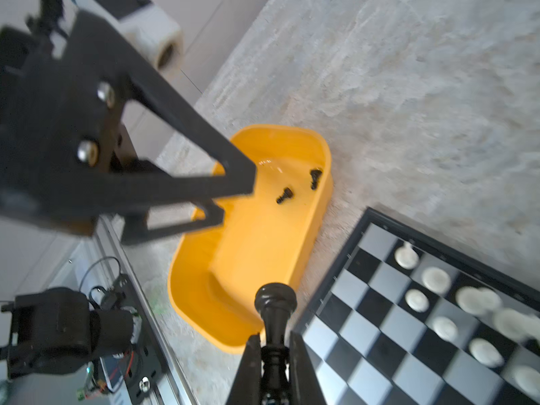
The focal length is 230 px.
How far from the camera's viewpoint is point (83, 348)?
10.93 inches

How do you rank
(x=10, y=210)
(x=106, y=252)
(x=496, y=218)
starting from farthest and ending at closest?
(x=106, y=252)
(x=496, y=218)
(x=10, y=210)

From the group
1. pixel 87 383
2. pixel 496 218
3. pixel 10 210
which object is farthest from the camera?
pixel 87 383

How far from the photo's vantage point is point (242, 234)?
34.0cm

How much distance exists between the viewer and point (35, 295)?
26.8 centimetres

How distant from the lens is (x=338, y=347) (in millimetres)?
216

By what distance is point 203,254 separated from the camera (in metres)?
0.331

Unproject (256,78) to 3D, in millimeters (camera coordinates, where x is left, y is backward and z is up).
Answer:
(26, -457, 222)

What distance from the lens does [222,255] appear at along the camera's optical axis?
0.344 meters

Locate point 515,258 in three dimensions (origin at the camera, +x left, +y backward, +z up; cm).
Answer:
(-22.2, -19.6, -4.7)

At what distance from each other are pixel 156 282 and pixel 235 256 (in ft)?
0.546

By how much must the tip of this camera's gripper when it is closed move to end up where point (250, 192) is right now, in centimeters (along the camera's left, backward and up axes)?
(1.1, -2.2, 6.1)

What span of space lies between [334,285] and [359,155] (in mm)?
162

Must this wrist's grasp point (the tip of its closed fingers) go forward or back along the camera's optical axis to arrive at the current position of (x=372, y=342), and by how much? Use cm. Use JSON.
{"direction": "forward", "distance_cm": 11.4}

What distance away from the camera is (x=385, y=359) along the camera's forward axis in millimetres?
195

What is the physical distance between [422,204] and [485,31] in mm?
219

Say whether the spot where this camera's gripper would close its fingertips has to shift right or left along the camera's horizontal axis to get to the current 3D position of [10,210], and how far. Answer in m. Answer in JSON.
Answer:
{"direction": "left", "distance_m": 0.077}

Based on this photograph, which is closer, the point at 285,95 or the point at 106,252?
the point at 285,95

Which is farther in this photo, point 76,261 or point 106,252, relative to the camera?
point 76,261

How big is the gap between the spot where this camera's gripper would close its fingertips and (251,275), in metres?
0.224

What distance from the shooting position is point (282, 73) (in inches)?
16.82

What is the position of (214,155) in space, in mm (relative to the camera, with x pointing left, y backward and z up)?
(25, -105, 19)

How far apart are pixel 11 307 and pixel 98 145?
30.4 centimetres

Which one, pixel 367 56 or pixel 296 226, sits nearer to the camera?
pixel 296 226

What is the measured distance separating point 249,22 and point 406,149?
1.708ft

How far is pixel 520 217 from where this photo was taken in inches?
8.07

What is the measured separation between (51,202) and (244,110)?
1.324 feet
